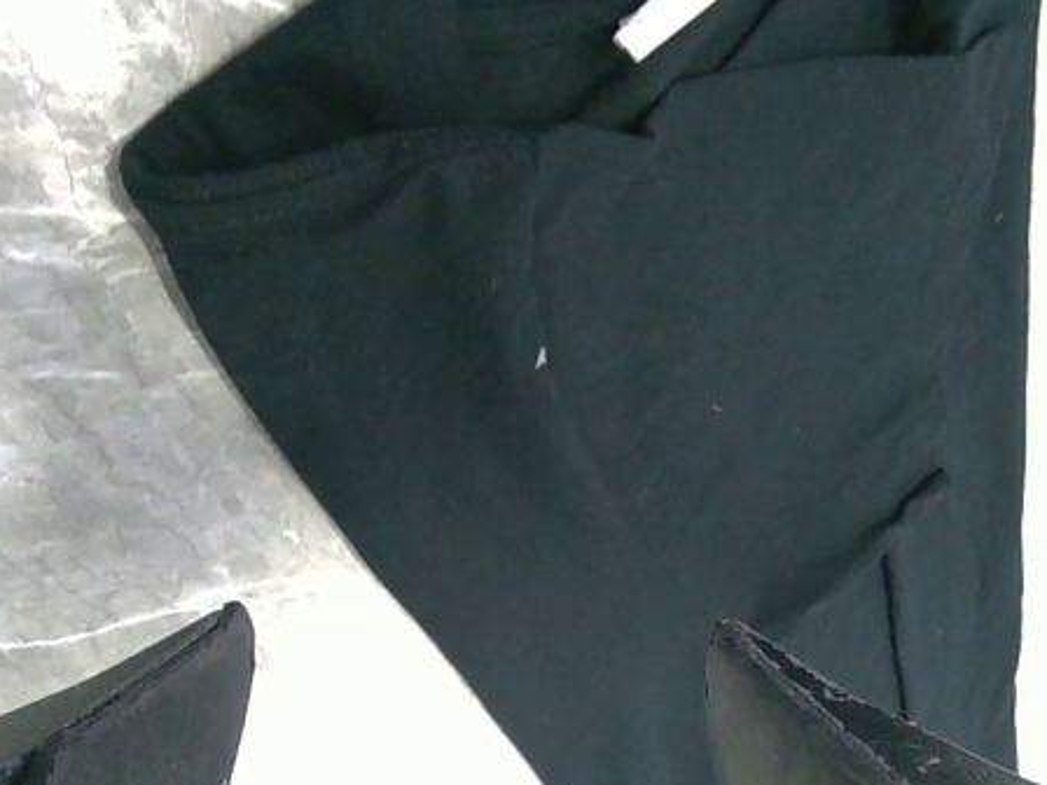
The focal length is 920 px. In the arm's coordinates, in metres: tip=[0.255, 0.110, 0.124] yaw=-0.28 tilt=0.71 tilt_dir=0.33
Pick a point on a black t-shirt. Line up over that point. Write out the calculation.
Black t-shirt: at (639, 356)
Going straight down, the gripper lands at: (233, 419)
Error right in the image ≈ 0.129 m
Error up in the image ≈ -0.004 m
Image right, in the arm's axes = (cos(yaw), sin(yaw)) = (cos(-0.28), sin(-0.28)) = (0.961, -0.276)
Image up, in the arm's axes = (-sin(yaw), cos(yaw)) = (0.276, 0.961)
Move = error right × image right + error up × image up = 0.129 × (0.961, -0.276) + (-0.004) × (0.276, 0.961) = (0.123, -0.039) m
New position = tip + move = (0.255, 0.110) + (0.123, -0.039) = (0.378, 0.071) m
Distance to move = √(0.123² + (-0.039)²) = 0.129 m
Lined up already (within 0.02 m)? 0.129 ≥ 0.02, so no
